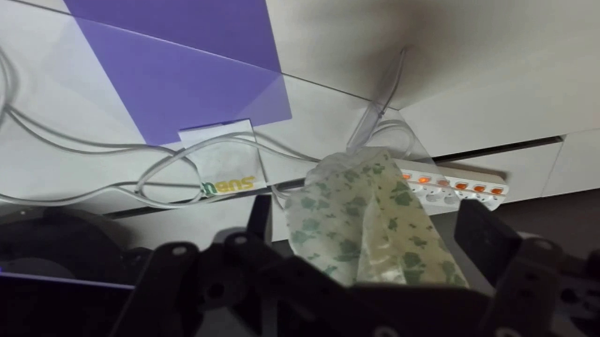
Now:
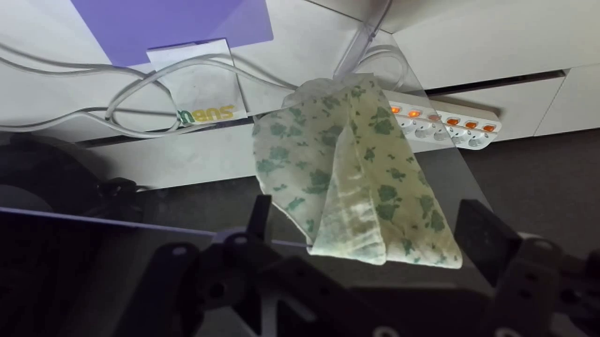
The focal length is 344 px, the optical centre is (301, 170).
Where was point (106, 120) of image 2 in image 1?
[135, 193]
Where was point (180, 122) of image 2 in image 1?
[203, 193]
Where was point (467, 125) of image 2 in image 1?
[475, 189]
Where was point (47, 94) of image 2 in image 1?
[84, 171]
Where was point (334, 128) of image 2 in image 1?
[356, 199]
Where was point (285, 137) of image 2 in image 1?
[315, 210]
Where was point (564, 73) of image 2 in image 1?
[561, 138]
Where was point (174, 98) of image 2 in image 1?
[200, 172]
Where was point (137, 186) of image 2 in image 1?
hidden
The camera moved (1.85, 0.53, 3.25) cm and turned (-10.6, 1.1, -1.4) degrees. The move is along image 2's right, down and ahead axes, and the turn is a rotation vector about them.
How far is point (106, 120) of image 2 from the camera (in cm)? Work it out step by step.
In image 1: (135, 193)
Lens distortion: small
Without the rotation = (135, 193) rotated by (10.6, -1.1, 1.4) degrees = (126, 125)
Parallax in x = 126 - 106 = 20 px
Pixels from centre = 126 - 301 = -175 px
Depth = (focal length * move right - pixels from centre * move ahead) / parallax = (344 * 1.85 - (-175) * 3.25) / 20 = (636.4 - (-568.75)) / 20 = 1205.15 / 20 = 60.3 cm
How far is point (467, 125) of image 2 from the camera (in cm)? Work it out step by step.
In image 1: (475, 189)
Lens distortion: small
Without the rotation = (475, 189) rotated by (10.6, -1.1, 1.4) degrees = (468, 129)
Parallax in y = 129 - 125 = 4 px, too small to triangulate
Estimated depth: about 66.1 cm
